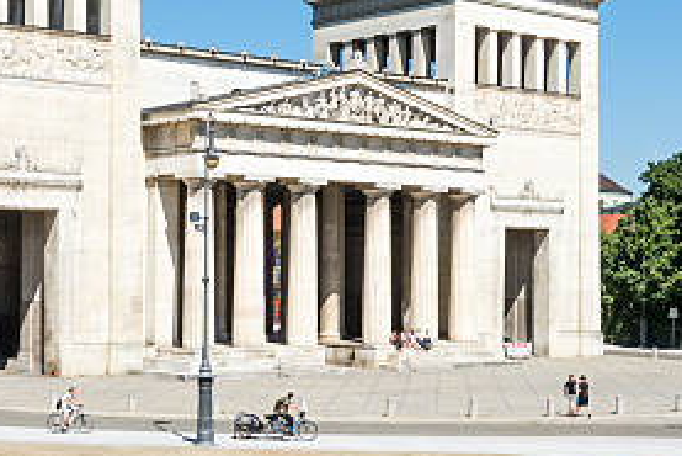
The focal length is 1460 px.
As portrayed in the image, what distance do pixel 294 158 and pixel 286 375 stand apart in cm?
1180

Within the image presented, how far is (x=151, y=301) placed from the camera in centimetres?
7547

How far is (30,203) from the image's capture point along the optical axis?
70452 mm

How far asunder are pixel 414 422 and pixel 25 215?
29007 mm

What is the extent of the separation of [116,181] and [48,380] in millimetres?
11118

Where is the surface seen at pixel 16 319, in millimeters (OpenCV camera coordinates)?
(-17623, 4938, 78544)

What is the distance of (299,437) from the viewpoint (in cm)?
4715

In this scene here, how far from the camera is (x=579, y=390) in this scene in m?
55.6

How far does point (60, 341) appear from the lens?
71.6 metres

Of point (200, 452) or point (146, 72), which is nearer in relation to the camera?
point (200, 452)

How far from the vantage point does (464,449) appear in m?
43.9

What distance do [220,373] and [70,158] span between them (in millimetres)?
12989

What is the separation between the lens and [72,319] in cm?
7202

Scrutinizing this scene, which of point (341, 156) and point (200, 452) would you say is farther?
point (341, 156)

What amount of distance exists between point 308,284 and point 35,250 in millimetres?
14941

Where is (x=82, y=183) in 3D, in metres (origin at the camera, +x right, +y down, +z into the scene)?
(-12.92, -2.21, 72.37)

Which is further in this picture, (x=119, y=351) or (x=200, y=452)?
(x=119, y=351)

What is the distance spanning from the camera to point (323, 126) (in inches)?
3071

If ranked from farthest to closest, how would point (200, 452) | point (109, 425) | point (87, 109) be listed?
point (87, 109)
point (109, 425)
point (200, 452)

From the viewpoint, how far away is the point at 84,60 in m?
72.8

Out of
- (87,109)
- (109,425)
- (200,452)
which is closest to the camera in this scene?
(200,452)

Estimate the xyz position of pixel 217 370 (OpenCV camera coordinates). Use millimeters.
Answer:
(-6127, 7095, 72293)

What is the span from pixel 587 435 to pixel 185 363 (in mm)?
27218
